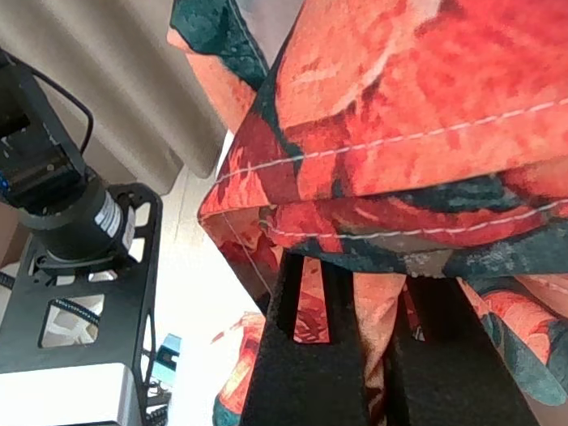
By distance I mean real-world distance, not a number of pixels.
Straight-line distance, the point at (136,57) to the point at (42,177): 88.9 centimetres.
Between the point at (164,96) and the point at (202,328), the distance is 99.8 centimetres.
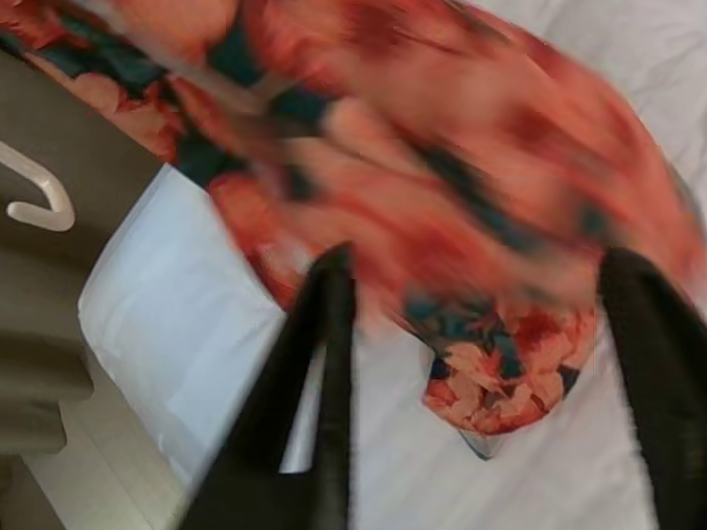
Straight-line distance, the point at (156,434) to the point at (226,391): 13.6 centimetres.
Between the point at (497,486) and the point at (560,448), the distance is 6.8 centimetres.
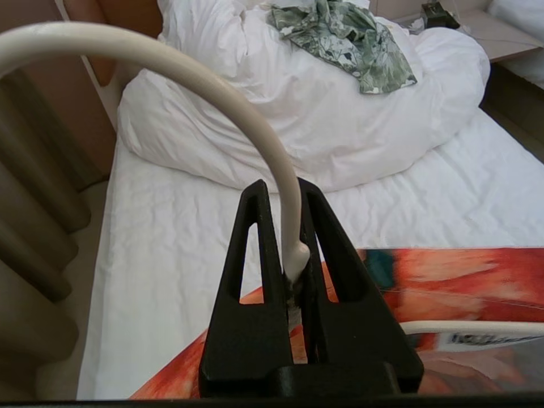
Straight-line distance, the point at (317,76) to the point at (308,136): 14.4 centimetres.
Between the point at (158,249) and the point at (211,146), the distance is 32.4 centimetres.
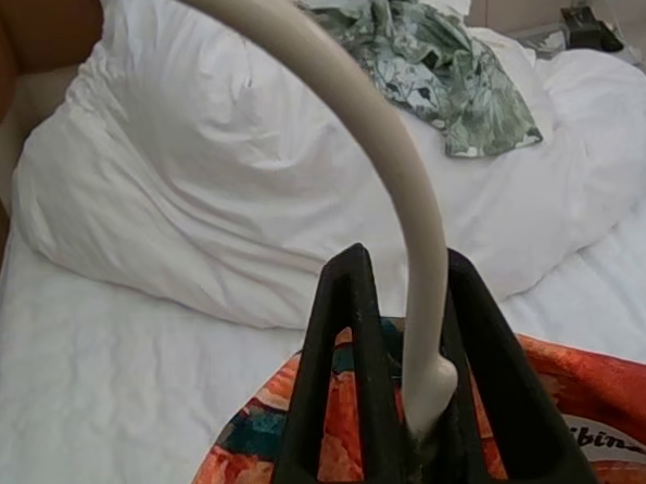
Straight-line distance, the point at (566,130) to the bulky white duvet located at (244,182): 51.5 centimetres.
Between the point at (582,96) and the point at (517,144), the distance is 32.3 centimetres.
